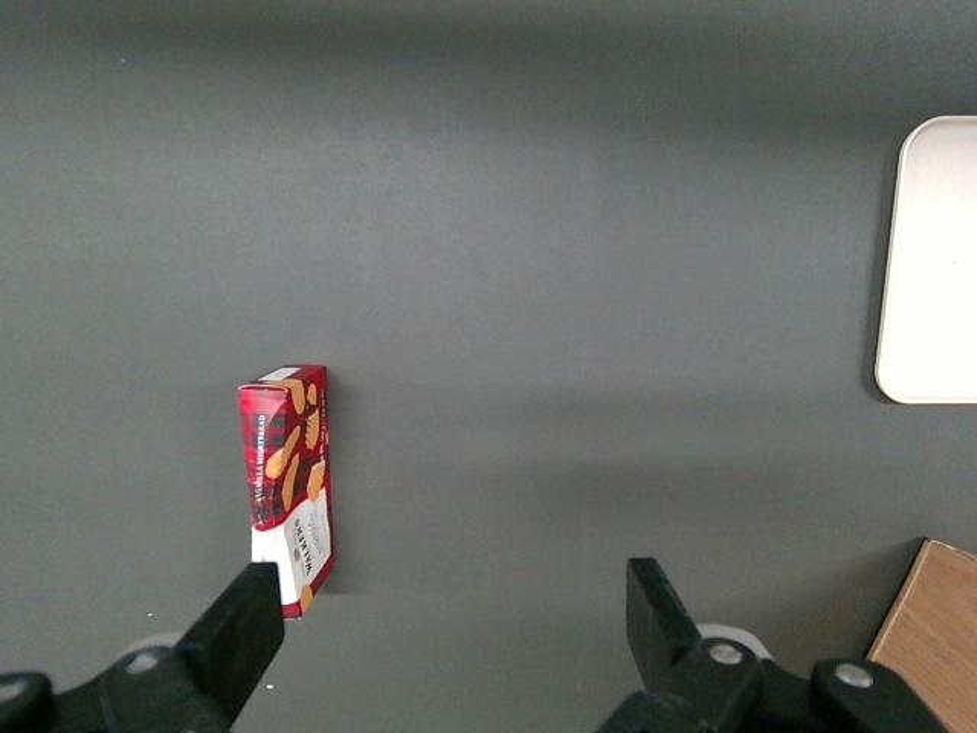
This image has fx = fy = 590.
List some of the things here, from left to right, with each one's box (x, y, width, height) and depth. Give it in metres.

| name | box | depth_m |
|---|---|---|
| red cookie box | [238, 365, 96, 253] | 0.454 |
| brown wooden block | [869, 539, 108, 194] | 0.534 |
| white tray | [876, 116, 101, 287] | 0.548 |

